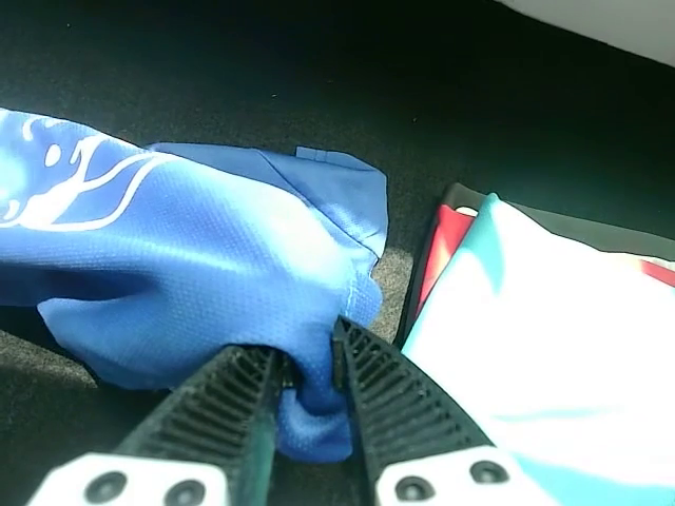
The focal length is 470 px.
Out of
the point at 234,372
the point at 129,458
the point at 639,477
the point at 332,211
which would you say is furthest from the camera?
the point at 332,211

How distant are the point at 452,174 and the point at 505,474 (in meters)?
0.25

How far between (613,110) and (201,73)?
0.903ft

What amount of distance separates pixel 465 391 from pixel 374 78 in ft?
0.66

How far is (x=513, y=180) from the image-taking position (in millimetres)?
312

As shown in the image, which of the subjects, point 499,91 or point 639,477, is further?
point 499,91

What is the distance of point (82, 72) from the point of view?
27.6cm

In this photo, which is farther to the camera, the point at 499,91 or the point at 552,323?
the point at 499,91

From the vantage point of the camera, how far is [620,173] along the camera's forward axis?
324 millimetres

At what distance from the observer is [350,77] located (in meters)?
0.30

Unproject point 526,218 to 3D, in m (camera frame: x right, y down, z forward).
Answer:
(0.091, -0.018, 0.244)

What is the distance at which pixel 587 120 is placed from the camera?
32.7 cm

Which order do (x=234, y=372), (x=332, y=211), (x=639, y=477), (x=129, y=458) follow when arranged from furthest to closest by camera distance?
(x=332, y=211) → (x=639, y=477) → (x=234, y=372) → (x=129, y=458)

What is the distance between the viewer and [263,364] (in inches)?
4.56

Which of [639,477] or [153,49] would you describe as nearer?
[639,477]

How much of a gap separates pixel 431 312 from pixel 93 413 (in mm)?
184

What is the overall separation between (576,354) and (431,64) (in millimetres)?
201

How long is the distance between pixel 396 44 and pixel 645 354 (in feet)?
0.76

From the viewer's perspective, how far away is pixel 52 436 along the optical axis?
24.6cm

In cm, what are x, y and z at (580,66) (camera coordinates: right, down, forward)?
(16.2, -13.0, 33.2)

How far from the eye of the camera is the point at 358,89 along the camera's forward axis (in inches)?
11.94

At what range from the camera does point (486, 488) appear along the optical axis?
75mm

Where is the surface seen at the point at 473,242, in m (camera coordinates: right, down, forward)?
(0.063, -0.005, 0.241)
